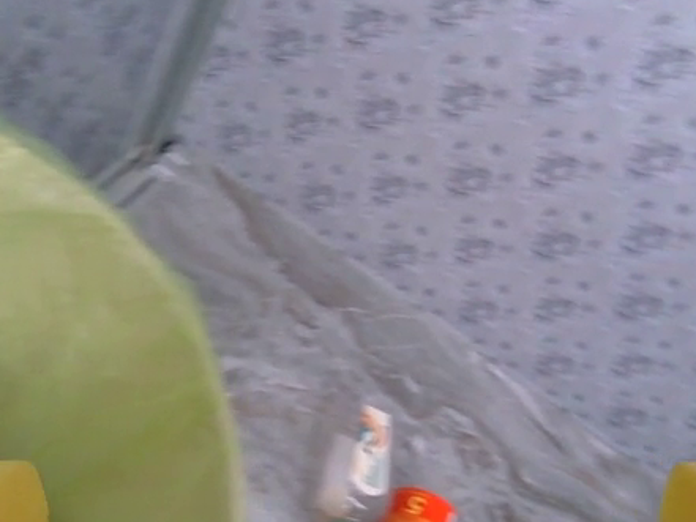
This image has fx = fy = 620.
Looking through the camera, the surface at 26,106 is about forty-five centimetres away.
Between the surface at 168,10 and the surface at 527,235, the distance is forty-two centimetres.
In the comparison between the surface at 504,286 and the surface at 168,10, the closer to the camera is the surface at 168,10.
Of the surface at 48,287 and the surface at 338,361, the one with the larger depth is the surface at 338,361.
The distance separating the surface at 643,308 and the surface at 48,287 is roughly sixty-one centimetres.
